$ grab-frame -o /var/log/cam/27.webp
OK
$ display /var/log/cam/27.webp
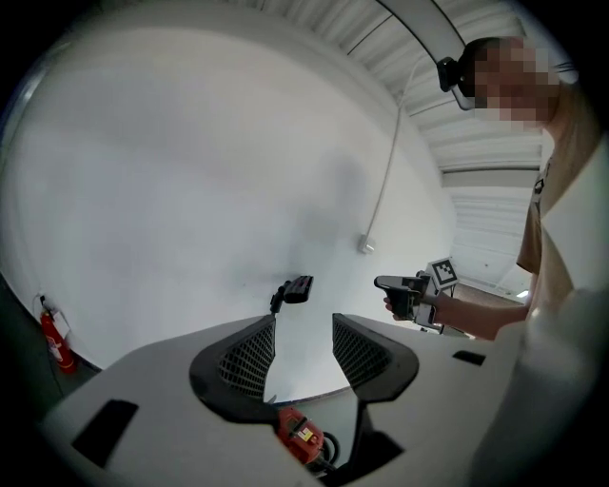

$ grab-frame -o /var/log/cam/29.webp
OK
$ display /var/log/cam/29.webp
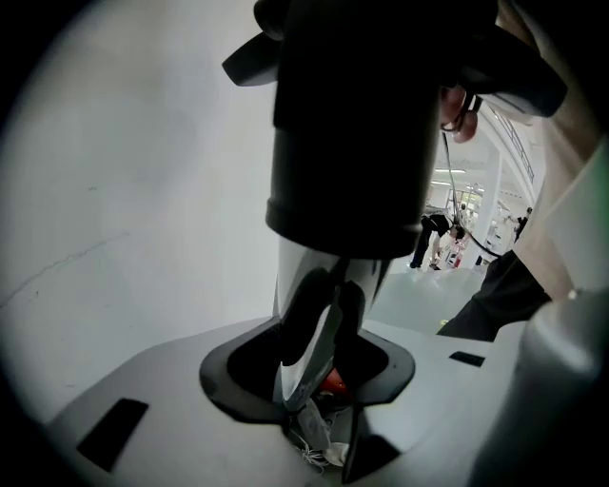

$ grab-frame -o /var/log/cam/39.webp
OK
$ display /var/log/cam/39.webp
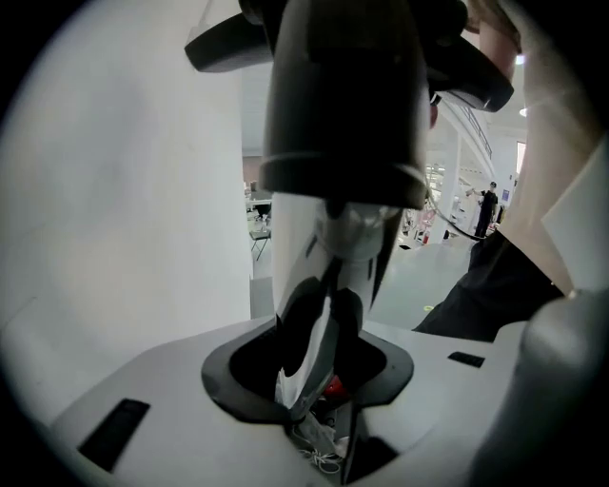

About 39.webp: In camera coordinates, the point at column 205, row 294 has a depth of 312 millimetres.
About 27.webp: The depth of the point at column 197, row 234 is 443 millimetres.
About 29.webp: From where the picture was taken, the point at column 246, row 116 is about 279 millimetres away.
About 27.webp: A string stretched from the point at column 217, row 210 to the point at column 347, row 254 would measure 622 millimetres.
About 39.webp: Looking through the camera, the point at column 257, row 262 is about 2236 millimetres away.
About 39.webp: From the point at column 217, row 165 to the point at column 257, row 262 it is 1864 millimetres.
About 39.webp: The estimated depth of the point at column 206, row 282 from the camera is 338 millimetres.
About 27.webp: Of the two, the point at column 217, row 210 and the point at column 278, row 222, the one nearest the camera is the point at column 217, row 210.
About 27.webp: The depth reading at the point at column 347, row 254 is 726 millimetres.
